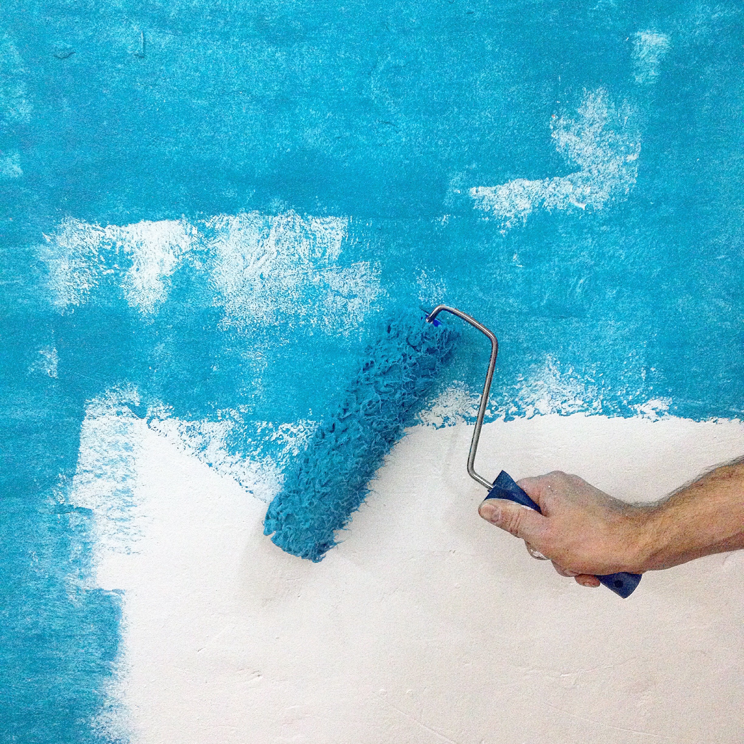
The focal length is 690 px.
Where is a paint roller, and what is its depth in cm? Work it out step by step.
Position in the image: (376, 433)
Edges: (266, 534), (495, 338)
Apparent size = √((495 - 266)² + (534 - 338)²) = 301 px
Physical size ≈ 25.6 cm
Depth = focal length × physical size / apparent size = 690 × 25.6 / 301 = 58.7 cm
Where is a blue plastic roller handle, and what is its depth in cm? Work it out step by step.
Position in the image: (520, 497)
Edges: (496, 479), (632, 592)
Apparent size = √((632 - 496)² + (592 - 479)²) = 177 px
Physical size ≈ 14.5 cm
Depth = focal length × physical size / apparent size = 690 × 14.5 / 177 = 56.5 cm
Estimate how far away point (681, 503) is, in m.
0.581
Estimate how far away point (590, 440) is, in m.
0.617
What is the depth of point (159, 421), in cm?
62.0
